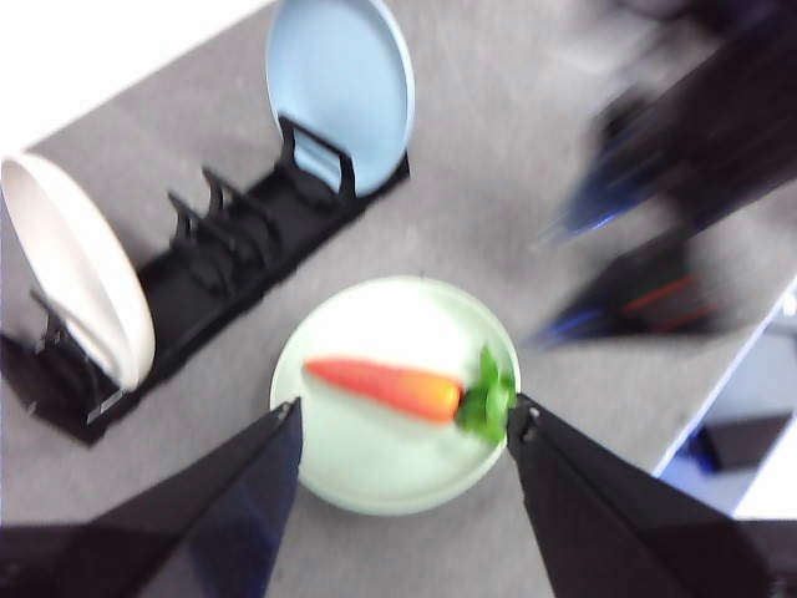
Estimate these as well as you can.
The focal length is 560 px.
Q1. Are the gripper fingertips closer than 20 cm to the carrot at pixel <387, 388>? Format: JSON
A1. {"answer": false}

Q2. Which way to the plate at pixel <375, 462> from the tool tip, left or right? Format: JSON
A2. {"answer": "left"}

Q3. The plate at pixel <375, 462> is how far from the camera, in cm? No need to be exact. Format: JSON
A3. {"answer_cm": 44}

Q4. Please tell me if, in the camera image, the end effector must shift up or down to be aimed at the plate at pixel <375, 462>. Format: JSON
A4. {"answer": "down"}

